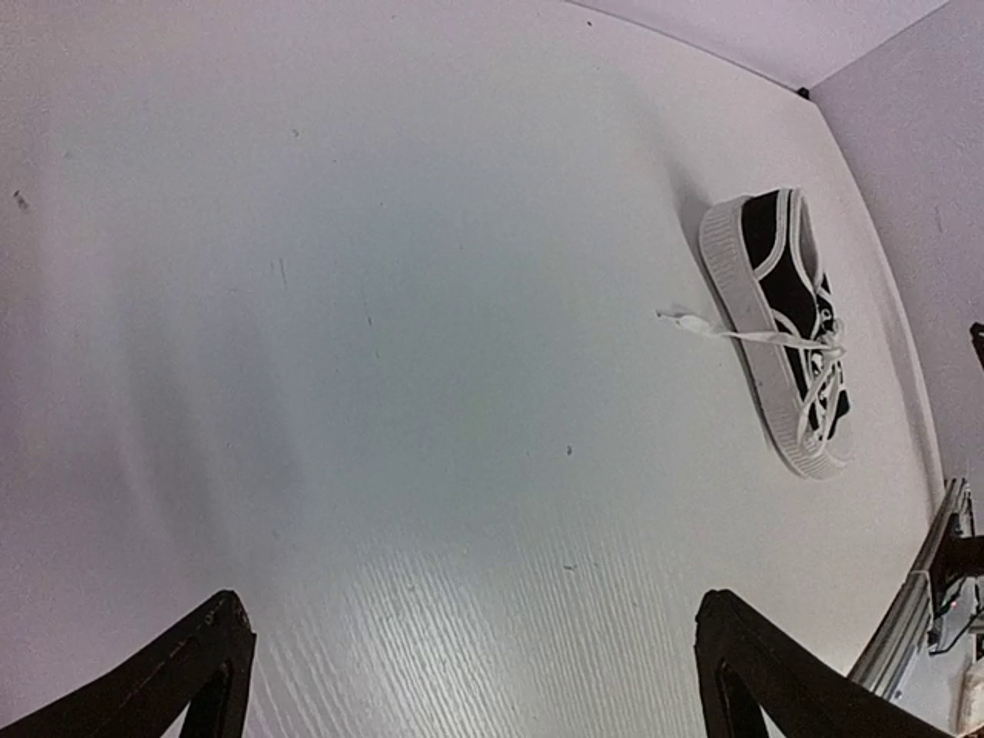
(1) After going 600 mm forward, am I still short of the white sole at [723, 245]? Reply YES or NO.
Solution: NO
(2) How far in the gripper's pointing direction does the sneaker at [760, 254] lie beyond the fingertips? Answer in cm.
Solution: 27.6 cm ahead.
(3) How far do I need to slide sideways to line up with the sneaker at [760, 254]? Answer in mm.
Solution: 204 mm to the right to line up with the sneaker at [760, 254].
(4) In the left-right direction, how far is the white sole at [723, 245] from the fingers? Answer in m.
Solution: Estimate: 0.186 m to the right.
